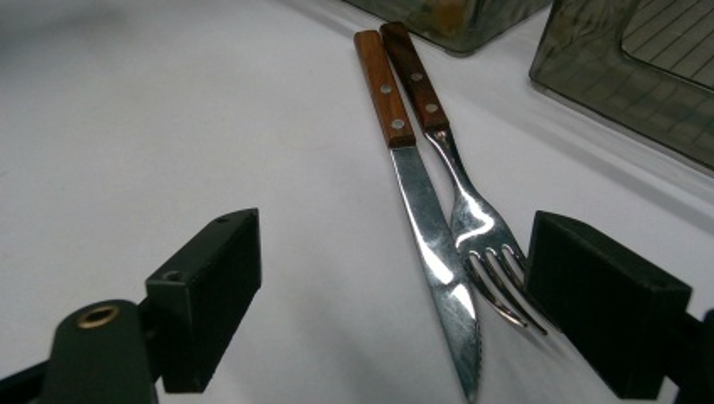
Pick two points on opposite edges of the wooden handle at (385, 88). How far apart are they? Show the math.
Physical span ≈ 1.4 cm
Endpoints: (371, 93), (397, 85)
Span in the image = sqrt((397 - 371)^2 + (93 - 85)^2) = 27 px
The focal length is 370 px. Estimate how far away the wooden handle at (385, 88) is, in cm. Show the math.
Distance = focal length * physical span / span in the image = 370 * 1.4 / 27 = 19.2 cm
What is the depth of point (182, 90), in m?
0.219
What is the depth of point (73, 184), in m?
0.178
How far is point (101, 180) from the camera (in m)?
0.178
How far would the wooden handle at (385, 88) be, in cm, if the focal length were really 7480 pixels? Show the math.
Distance = focal length * physical span / span in the image = 7480 * 1.4 / 27 = 387.9 cm
